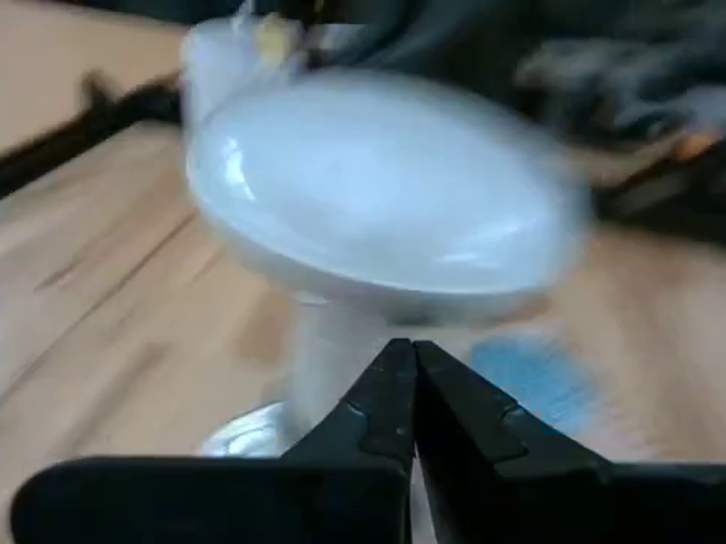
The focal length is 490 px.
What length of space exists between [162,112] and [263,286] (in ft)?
1.05

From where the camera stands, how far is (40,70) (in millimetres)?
686

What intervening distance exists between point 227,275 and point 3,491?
0.19m

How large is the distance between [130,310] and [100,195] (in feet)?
0.53

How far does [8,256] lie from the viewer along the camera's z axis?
0.34m

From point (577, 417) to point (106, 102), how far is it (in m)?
0.57

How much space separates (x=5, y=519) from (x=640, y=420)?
1.135ft

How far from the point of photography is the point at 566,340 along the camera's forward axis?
1.198 feet

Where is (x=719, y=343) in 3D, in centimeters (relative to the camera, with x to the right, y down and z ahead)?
(28.2, 5.7, 39.1)

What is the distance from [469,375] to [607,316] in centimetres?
36.2

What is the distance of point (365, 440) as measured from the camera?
6.2 centimetres

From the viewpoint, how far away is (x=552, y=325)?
0.38 metres

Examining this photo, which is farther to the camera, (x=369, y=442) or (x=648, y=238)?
(x=648, y=238)

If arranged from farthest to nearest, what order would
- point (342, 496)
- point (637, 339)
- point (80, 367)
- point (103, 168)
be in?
point (103, 168), point (637, 339), point (80, 367), point (342, 496)

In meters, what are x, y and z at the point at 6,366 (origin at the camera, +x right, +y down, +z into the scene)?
(-0.200, 0.053, 0.267)

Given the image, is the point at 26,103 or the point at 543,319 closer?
the point at 543,319

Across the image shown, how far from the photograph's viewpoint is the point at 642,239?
51.7 cm

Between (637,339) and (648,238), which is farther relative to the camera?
(648,238)

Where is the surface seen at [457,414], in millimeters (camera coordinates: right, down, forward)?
(13, 20, 69)

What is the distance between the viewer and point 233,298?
1.130 feet

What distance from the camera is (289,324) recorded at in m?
0.33

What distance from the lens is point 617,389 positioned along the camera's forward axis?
330 millimetres

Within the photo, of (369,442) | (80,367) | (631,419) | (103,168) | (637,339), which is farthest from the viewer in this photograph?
(103,168)
